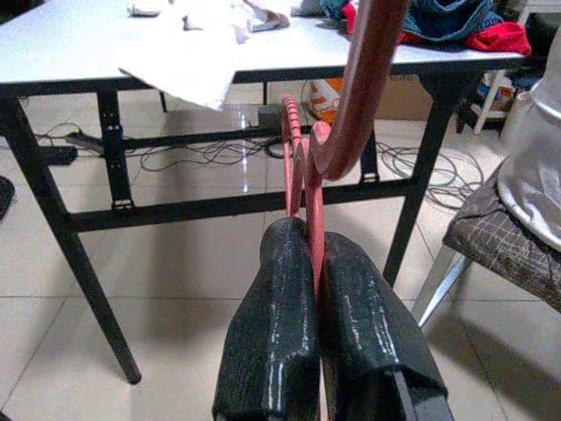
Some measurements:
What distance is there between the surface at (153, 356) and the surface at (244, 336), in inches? Approximately 38.1 in
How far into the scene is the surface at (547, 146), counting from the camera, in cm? Approximately 59.7 cm
